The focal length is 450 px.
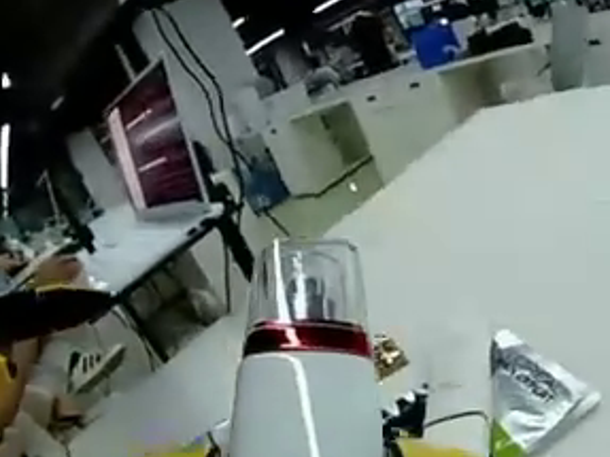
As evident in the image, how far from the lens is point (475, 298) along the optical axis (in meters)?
0.412

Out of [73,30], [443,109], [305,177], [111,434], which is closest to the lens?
[111,434]

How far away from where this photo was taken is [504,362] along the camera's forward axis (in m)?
0.311

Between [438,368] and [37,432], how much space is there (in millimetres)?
773

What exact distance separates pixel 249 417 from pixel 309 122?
391.0 centimetres

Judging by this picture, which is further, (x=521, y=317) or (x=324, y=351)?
(x=521, y=317)

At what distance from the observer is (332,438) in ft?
0.317

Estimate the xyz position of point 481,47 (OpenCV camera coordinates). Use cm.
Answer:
(108.2, -112.8, 247.2)

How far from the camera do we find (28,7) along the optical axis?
625 millimetres

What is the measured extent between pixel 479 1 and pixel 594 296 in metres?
6.046

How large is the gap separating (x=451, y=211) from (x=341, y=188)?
10.692ft

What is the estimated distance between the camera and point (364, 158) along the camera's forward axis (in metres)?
4.160

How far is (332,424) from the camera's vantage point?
0.325 ft

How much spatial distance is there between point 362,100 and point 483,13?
3.433 meters

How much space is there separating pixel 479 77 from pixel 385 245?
103.31 inches

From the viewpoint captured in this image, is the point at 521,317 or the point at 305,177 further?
the point at 305,177

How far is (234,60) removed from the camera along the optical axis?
16.283ft

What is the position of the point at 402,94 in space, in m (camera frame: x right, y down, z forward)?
(0.637, -0.883, 2.816)

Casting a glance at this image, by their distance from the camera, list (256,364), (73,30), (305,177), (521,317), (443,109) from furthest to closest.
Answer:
(305,177), (443,109), (73,30), (521,317), (256,364)

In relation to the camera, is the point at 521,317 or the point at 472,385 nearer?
the point at 472,385

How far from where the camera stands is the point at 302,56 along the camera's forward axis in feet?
18.372

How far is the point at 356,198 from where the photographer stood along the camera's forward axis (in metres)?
3.458

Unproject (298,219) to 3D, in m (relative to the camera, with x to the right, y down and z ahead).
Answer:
(-0.052, -0.069, 3.646)
